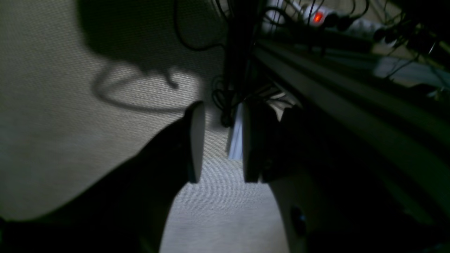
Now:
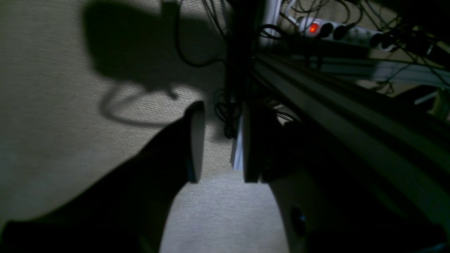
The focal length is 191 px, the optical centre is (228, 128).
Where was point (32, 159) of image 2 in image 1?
[22, 138]
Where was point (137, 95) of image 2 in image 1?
[132, 77]
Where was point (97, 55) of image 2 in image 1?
[90, 31]
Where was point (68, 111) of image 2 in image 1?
[59, 90]
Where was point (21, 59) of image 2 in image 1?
[9, 31]
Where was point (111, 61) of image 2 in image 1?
[105, 38]
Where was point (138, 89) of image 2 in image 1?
[133, 70]
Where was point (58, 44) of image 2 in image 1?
[48, 16]
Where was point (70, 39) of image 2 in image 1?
[61, 11]
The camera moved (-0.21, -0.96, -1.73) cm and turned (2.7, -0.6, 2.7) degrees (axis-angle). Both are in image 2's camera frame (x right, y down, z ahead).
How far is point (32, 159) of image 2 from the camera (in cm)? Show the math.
Same point in image 1: (22, 138)
Lens distortion: too large to triangulate
Depth ≈ 58.1 cm
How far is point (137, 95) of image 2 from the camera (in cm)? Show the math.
Same point in image 1: (132, 77)
Lens distortion: small
Without the rotation = (132, 77) rotated by (-2.7, 0.6, -2.7) degrees = (133, 91)
Parallax in x = 133 − 137 = -4 px, too small to triangulate
Depth ≈ 52.1 cm
